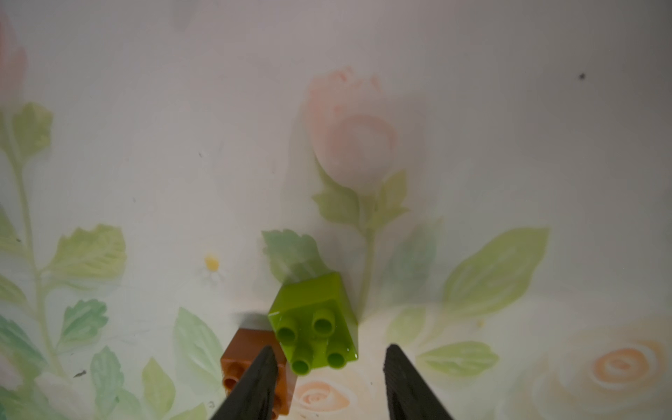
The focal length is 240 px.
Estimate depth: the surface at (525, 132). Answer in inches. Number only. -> 3.4
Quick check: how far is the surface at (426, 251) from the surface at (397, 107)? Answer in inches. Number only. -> 2.3
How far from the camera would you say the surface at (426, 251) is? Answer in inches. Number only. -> 4.1
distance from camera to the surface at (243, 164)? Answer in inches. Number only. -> 4.0
